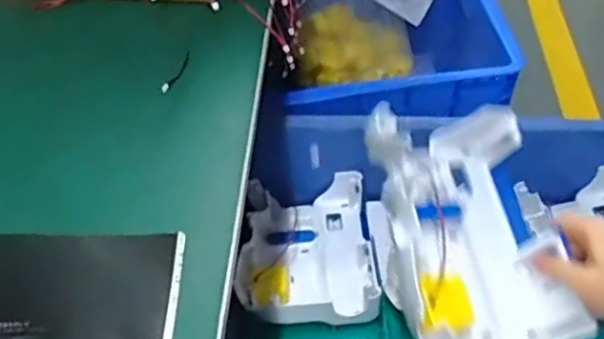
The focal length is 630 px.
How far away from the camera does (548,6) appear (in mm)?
1816

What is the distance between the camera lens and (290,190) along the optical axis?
73.2cm

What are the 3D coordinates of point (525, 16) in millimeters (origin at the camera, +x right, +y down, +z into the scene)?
(652, -439, 1795)

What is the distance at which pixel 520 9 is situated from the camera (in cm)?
180.2

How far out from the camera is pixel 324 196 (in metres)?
0.754

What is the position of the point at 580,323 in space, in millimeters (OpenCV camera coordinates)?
(199, 110, 427)

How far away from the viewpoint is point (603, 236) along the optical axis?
41.9 cm

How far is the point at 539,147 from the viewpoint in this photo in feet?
2.484

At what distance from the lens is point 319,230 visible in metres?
0.718

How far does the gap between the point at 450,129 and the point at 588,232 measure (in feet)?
0.448

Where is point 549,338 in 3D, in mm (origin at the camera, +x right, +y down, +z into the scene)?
(178, 122, 433)

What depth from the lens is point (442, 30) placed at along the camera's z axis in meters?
0.977

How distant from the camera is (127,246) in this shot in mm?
385
